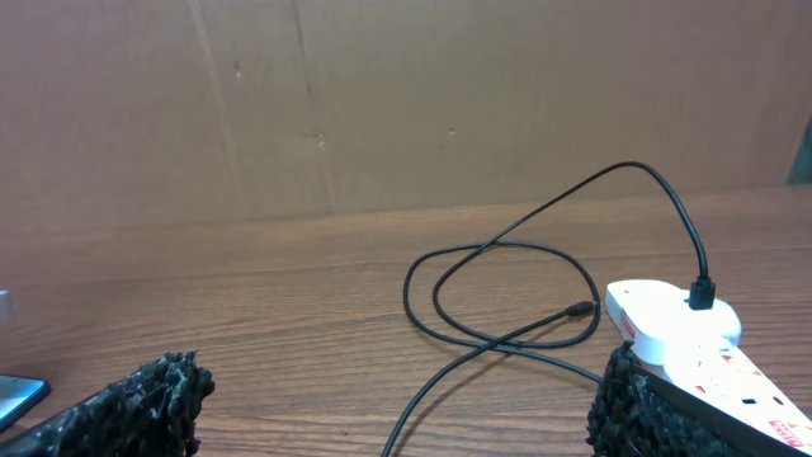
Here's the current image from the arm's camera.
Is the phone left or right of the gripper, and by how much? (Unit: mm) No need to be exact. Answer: 329 mm to the left
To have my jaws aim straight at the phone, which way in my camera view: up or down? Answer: Down
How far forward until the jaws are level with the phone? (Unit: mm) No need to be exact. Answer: 188 mm
